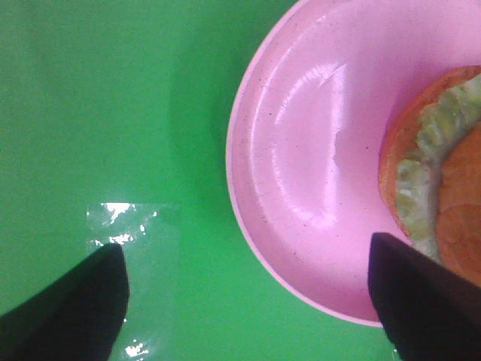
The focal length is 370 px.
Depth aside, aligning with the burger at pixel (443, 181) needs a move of 9.2 cm right and 0.5 cm up.
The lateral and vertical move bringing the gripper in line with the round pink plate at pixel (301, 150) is 3.8 cm right and 0.2 cm up.
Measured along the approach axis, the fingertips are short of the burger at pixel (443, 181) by 5.3 cm.
